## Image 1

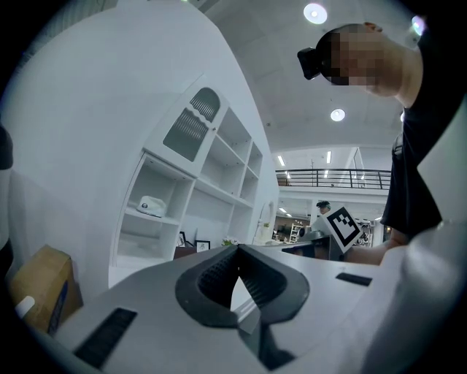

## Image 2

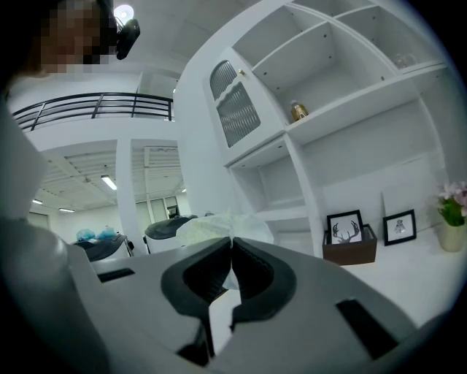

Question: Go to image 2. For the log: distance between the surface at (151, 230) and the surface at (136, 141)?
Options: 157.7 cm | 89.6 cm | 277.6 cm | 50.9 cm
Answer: 157.7 cm

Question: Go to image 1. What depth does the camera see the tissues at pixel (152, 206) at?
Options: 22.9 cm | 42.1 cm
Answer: 42.1 cm

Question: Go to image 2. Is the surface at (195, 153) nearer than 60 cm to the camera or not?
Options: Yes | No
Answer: No

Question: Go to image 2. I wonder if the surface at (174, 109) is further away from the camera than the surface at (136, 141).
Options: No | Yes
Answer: Yes

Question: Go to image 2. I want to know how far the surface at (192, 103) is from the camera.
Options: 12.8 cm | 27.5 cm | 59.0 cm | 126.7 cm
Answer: 126.7 cm

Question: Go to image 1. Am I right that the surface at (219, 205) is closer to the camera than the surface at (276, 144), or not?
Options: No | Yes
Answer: Yes

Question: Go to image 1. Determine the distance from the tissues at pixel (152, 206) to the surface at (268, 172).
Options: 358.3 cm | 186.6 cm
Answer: 186.6 cm

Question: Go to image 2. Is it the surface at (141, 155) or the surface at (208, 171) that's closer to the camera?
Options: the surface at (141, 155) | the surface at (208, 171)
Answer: the surface at (208, 171)

